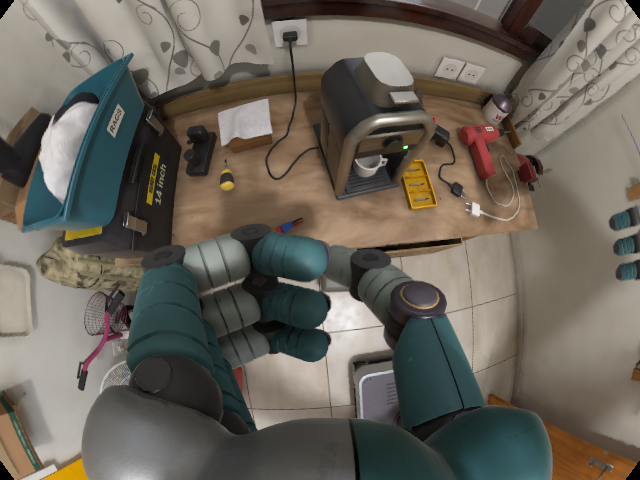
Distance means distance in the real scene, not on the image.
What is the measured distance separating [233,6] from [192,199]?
479 millimetres

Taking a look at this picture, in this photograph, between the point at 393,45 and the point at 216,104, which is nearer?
the point at 393,45

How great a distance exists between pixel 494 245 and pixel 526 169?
3.229 feet

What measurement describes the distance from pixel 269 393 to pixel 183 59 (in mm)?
1530

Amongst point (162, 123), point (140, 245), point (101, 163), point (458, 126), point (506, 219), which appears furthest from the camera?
point (458, 126)

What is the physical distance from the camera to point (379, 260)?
0.549 feet

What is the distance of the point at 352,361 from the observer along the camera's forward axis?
3.898 ft

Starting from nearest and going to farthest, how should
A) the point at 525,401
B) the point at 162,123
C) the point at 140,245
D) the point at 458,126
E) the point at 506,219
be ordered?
the point at 140,245
the point at 162,123
the point at 506,219
the point at 458,126
the point at 525,401

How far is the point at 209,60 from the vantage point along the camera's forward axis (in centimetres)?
36.5

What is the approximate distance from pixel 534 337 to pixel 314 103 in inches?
73.62

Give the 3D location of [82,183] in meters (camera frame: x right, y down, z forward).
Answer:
(-0.351, -0.083, 0.211)

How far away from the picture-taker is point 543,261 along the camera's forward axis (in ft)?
3.28

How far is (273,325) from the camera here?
163 mm

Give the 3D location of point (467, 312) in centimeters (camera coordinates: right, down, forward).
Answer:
(93.7, 46.1, 123.5)

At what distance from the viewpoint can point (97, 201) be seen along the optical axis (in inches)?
9.91

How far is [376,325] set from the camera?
122.7cm

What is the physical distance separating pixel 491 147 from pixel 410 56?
39.3 centimetres

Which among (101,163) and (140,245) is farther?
(140,245)

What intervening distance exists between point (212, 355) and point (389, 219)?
50.5cm

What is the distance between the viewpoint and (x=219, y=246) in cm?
12.1

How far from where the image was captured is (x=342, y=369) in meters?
1.18

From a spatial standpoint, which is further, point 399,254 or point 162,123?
point 399,254

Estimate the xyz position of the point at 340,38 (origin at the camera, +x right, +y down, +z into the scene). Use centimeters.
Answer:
(5.3, -52.1, 44.6)
